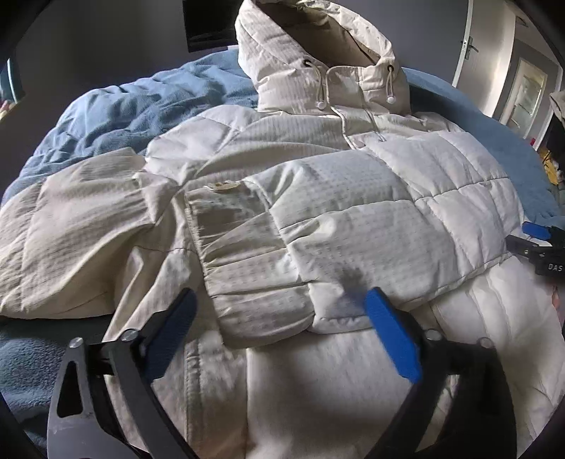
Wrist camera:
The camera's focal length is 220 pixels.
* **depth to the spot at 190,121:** 24 centimeters
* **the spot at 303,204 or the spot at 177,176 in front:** the spot at 303,204
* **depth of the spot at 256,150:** 20 centimeters
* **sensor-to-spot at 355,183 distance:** 15 centimeters
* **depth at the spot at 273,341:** 10 centimeters
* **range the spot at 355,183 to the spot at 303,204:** 5 centimeters
